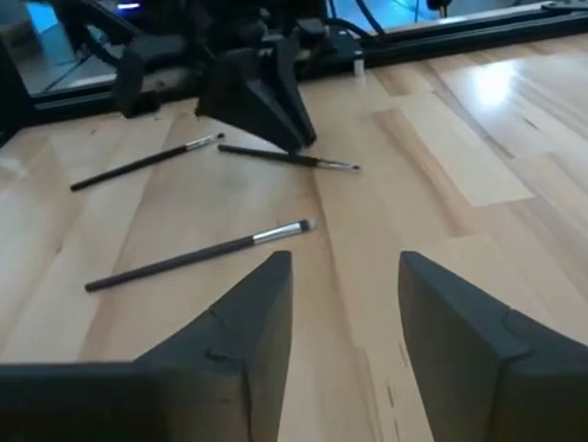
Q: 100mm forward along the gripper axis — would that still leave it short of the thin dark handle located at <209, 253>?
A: Yes
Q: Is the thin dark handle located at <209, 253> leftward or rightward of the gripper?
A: Left
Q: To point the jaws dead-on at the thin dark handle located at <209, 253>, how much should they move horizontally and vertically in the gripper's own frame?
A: Left: 71mm, down: 79mm
